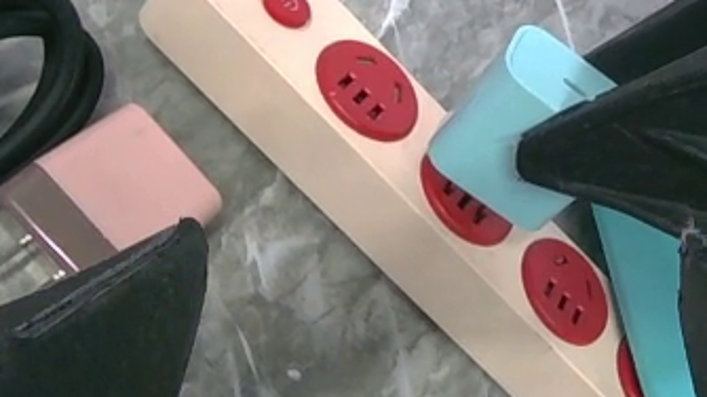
Reading this photo left to right like a line of text, which comes first, the beige power strip near (237, 13) or the plug near (117, 186)?
(A) the plug
(B) the beige power strip
(A) the plug
In image coordinates where y increases downward, which object has the smaller y value: the beige power strip near (237, 13) or the plug near (117, 186)?
(A) the plug
(B) the beige power strip
(B) the beige power strip
To bring the beige power strip near (237, 13) horizontally closer to the teal socket block near (539, 77), is moving it rightward in the image the wrong way?
(A) yes
(B) no
(B) no
If the photo were flipped upside down, which of the plug near (117, 186) or the beige power strip near (237, 13) would end up nearer the bottom edge?
(A) the plug
(B) the beige power strip
(B) the beige power strip
If the camera were centred on the teal socket block near (539, 77) and should pan to centre the plug near (117, 186), which pan direction would be an error, right or left?
(A) left
(B) right
(B) right
